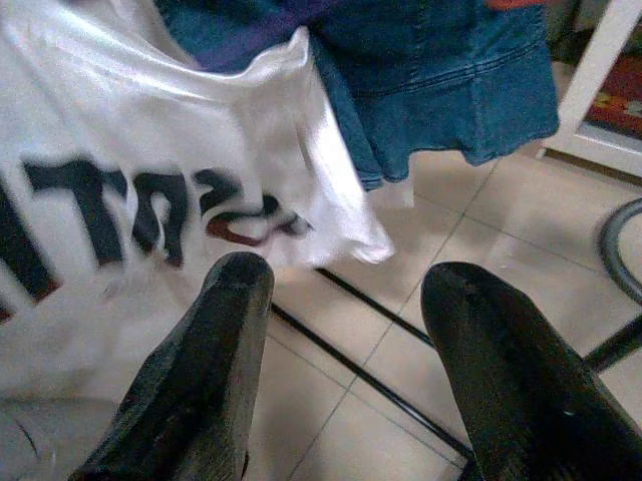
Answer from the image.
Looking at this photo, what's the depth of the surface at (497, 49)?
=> 37.6 cm
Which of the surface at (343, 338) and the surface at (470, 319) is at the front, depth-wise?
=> The surface at (470, 319)
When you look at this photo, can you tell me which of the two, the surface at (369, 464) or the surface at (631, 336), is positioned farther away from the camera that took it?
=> The surface at (369, 464)
